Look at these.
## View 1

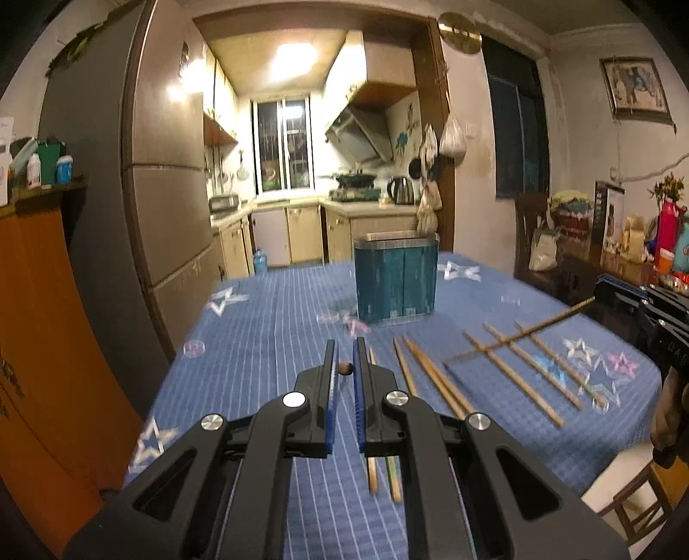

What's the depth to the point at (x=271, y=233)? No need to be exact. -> 2.92 m.
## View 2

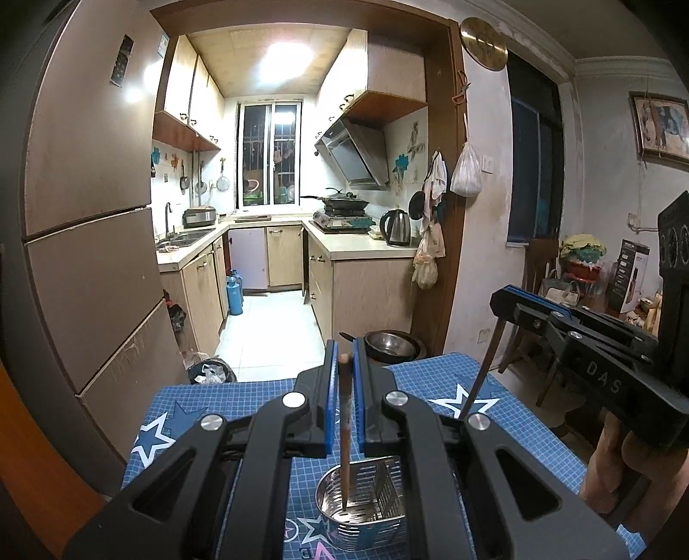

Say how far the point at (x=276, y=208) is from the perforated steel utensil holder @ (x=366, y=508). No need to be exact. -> 3.19 m.
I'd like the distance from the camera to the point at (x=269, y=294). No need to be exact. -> 2.84 m.
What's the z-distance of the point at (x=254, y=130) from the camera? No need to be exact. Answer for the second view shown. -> 2.67 m.
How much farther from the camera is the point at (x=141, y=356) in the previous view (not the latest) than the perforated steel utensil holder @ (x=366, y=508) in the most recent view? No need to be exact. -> 0.38 m.
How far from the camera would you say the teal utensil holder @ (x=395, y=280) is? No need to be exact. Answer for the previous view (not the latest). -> 0.43 m.
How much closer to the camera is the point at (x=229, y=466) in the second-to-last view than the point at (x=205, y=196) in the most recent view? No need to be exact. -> 2.60 m.
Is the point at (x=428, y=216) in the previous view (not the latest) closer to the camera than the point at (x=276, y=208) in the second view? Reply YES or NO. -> YES.
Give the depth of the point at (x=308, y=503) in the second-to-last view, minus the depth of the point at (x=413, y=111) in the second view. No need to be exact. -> -1.21 m.
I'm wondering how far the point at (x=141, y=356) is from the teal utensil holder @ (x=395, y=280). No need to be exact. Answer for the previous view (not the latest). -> 0.82 m.
